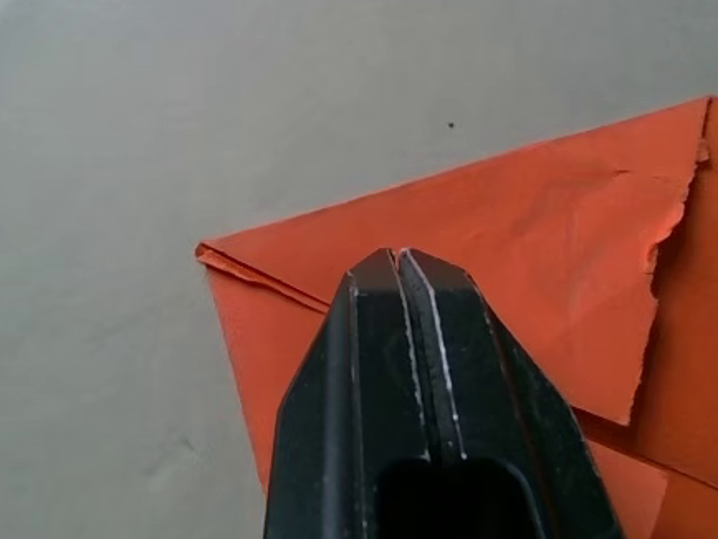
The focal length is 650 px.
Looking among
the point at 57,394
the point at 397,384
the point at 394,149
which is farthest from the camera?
the point at 394,149

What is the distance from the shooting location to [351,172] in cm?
11.7

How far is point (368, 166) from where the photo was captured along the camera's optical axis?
0.117 metres

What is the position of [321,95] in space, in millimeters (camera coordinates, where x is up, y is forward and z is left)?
(33, 123, 7)

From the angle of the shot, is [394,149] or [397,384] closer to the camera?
[397,384]

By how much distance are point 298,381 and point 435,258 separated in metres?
0.034

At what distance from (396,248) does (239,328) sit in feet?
0.094

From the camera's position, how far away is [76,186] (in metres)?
0.112

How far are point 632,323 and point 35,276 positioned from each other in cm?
9.5

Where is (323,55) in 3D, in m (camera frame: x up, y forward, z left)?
(0.042, 0.127, 0.007)

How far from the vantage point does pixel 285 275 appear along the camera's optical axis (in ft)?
0.350

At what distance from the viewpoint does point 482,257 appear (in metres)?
0.107

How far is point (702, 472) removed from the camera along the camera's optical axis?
9.3 centimetres

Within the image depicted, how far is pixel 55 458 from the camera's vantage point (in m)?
0.095

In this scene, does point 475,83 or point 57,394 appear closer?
point 57,394

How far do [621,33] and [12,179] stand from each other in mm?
120

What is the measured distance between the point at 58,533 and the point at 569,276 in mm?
83

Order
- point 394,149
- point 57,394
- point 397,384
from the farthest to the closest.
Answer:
point 394,149
point 57,394
point 397,384

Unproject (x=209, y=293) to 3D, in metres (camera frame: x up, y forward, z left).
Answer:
(-0.004, 0.106, 0.024)

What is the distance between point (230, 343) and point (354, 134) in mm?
45

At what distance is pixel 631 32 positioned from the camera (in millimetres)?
131

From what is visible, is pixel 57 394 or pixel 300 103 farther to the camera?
pixel 300 103

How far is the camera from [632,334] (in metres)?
0.100
